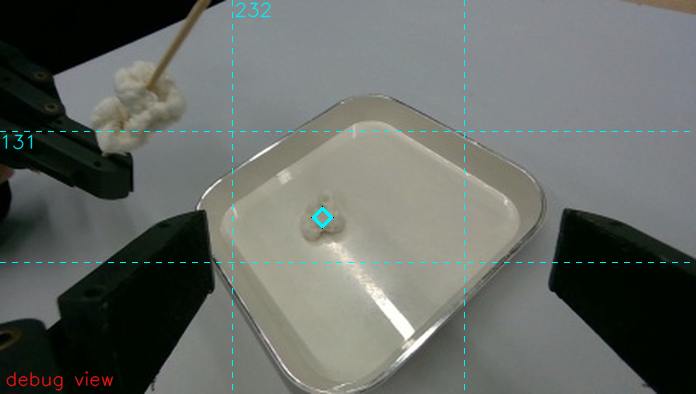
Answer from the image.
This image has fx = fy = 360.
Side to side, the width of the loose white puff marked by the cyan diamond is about 1 in.
